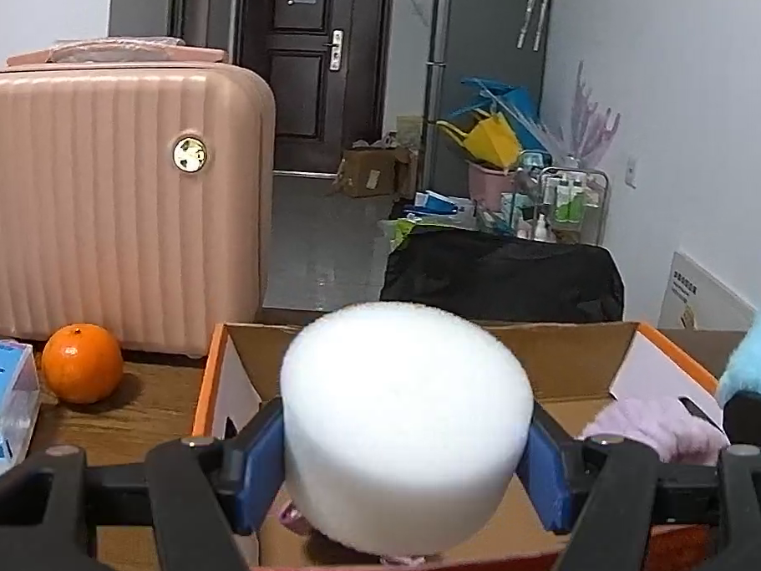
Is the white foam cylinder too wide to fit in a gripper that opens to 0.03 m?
yes

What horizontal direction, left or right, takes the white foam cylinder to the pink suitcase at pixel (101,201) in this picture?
left

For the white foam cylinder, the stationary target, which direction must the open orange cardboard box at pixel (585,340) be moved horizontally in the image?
left

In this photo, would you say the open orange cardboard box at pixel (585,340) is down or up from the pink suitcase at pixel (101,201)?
down

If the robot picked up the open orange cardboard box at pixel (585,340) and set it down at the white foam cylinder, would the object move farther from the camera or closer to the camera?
closer

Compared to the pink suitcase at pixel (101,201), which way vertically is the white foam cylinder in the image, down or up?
down

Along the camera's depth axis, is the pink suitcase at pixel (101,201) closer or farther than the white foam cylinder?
farther

